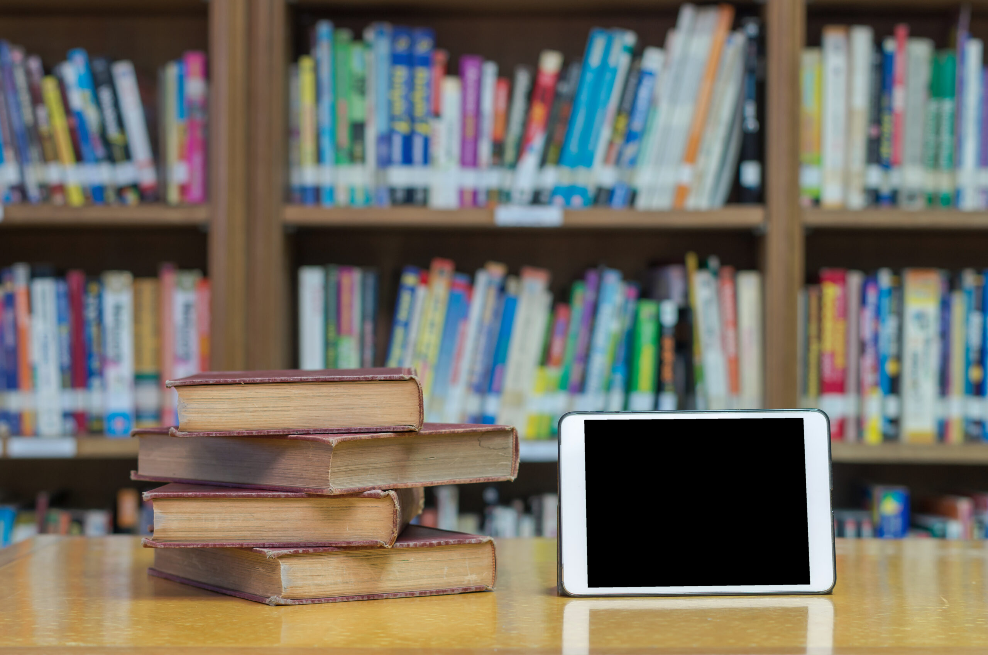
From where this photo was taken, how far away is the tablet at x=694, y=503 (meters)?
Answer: 1.076 m
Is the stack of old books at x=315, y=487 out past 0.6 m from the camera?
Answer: yes
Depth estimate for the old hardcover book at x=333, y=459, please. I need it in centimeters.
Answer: 104.3 cm
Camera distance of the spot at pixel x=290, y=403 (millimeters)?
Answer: 1066 mm
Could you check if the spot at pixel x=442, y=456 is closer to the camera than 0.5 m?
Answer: no
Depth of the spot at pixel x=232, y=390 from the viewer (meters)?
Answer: 1.064 m
